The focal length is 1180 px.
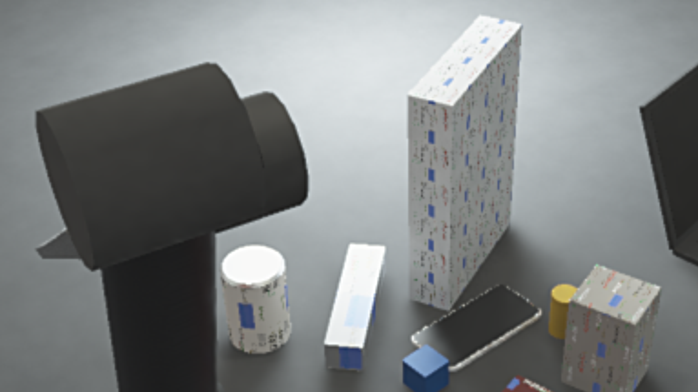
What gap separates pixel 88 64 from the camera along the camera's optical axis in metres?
1.955

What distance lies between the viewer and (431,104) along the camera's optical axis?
127.5cm

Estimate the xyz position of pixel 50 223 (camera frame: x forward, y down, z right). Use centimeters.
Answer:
(161.2, 3.7, -40.6)

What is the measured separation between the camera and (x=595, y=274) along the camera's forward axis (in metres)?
1.290

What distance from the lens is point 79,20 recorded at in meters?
2.079

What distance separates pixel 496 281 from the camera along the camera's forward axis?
4.846 feet

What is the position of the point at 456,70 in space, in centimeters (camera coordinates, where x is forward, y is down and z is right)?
(131.9, -13.9, 11.9)

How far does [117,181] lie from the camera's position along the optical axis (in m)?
0.701

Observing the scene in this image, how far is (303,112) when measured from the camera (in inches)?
71.37

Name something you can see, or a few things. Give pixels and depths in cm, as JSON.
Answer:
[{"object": "box", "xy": [609, 334], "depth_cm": 125.1}, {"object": "block", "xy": [425, 372], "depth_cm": 130.1}, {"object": "can", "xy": [256, 299], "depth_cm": 133.4}]

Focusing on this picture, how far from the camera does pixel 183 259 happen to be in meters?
0.783

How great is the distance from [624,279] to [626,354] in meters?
0.083
